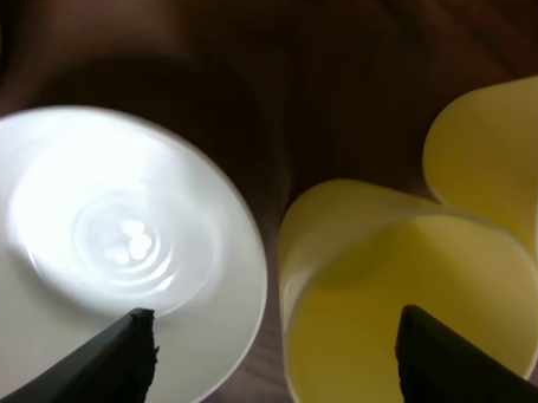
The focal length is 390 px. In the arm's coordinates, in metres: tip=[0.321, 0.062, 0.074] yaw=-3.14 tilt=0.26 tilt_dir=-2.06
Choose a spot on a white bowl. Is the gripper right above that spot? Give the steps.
White bowl: at (76, 249)
Where the gripper would land: (251, 262)
Error right in the image ≈ -0.075 m
Error up in the image ≈ -0.011 m, ignoring height (the point only appears above the landing spot because of the viewpoint)
Image right, in the arm's axes = (cos(yaw), sin(yaw)) = (cos(-3.14), sin(-3.14)) = (-1.000, -0.002)
Image up, in the arm's axes = (-sin(yaw), cos(yaw)) = (0.002, -1.000)
Move = error right * image right + error up * image up = -0.075 * (-1.000, -0.002) + (-0.011) * (0.002, -1.000) = (0.075, 0.011) m
Goal = tip + move = (0.321, 0.062) + (0.075, 0.011) = (0.396, 0.073) m
Distance to move = sqrt(0.075^2 + 0.011^2) = 0.076 m
Lined up (within 0.02 m)? 0.076 >= 0.02, so no
